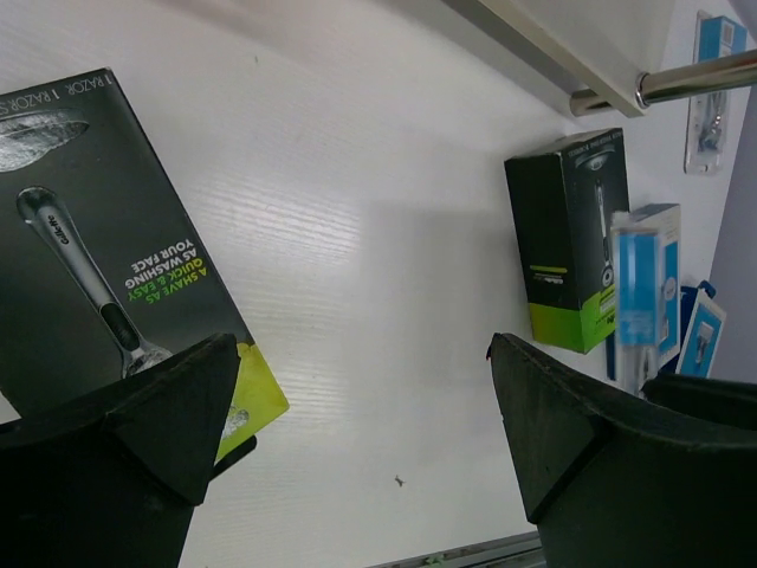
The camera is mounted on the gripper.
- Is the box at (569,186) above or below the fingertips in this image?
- Above.
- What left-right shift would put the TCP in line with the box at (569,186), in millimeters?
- 156 millimeters to the right.
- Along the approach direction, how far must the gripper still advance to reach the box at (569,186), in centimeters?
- 21.3 centimeters.
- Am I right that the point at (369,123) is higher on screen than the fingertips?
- Yes.
